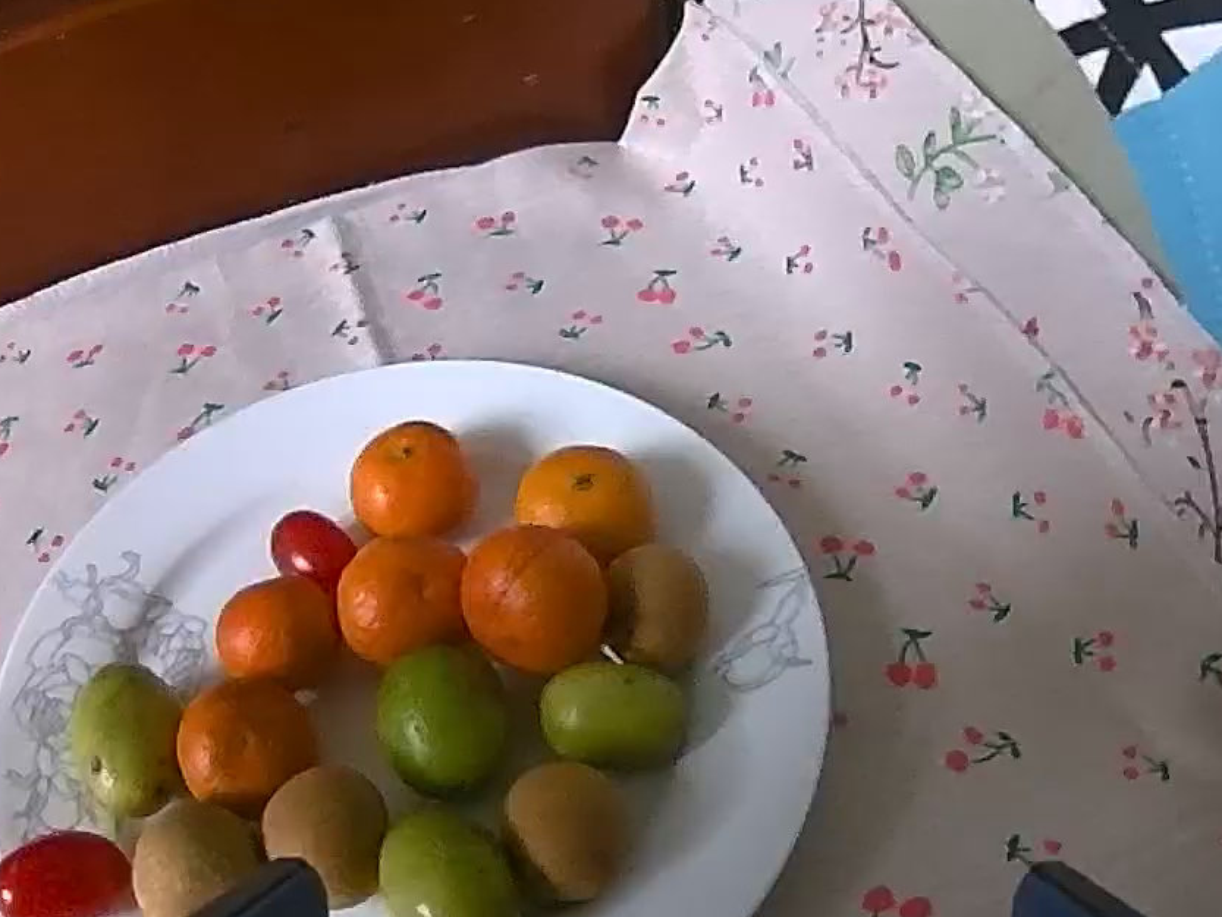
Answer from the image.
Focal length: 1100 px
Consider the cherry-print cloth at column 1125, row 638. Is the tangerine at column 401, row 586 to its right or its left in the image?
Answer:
left
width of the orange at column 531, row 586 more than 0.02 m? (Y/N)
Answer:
Y
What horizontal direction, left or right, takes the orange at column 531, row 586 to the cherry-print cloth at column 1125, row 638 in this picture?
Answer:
right
